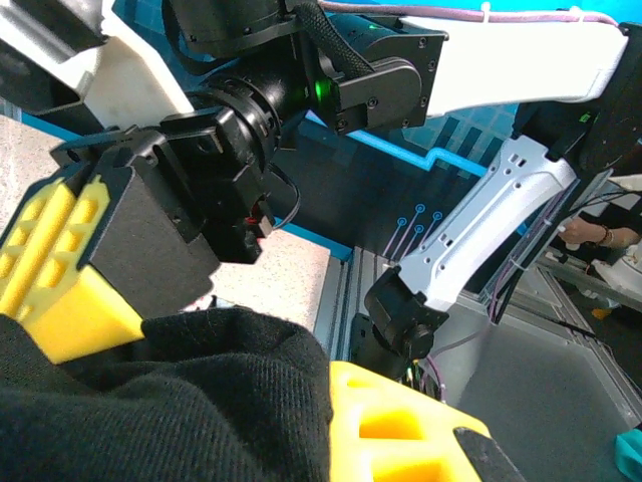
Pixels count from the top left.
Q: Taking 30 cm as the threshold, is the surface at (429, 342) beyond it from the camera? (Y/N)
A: Y
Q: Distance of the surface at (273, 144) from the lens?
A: 21.0 cm
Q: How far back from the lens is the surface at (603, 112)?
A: 32.6 cm
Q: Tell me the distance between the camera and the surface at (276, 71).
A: 21.5 cm
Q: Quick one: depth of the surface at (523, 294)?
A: 90.3 cm
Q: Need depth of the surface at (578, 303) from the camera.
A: 99.2 cm
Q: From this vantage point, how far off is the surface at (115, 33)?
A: 14.1 cm
